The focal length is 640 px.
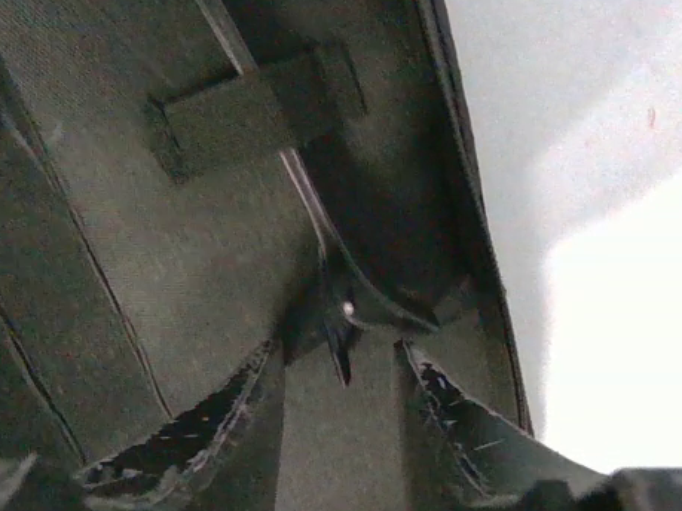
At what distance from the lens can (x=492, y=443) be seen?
8.4cm

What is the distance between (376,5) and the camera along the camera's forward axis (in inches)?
5.09

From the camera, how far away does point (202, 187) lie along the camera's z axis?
13.5 cm

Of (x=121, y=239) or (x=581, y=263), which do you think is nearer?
(x=121, y=239)

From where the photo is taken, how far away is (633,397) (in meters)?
0.182

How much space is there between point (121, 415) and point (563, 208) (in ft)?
0.384

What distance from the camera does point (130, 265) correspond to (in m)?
0.140

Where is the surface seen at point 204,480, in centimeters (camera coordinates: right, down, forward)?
(-1.5, 2.5, 6.9)

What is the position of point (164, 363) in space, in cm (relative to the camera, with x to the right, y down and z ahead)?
(-4.0, 2.5, 14.5)

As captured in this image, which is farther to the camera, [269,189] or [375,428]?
[375,428]

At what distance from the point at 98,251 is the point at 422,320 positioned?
7.5cm

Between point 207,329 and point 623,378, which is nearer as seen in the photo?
point 207,329

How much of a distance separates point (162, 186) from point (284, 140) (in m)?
0.027

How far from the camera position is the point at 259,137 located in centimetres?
12.9

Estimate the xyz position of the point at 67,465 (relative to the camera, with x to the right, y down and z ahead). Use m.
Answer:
(-0.064, 0.049, 0.147)

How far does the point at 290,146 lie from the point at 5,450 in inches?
3.75

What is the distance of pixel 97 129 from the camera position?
0.126m

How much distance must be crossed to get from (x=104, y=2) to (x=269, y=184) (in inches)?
1.82

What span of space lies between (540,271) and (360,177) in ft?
0.184

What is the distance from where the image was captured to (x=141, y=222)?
137mm

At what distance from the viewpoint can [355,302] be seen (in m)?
0.147
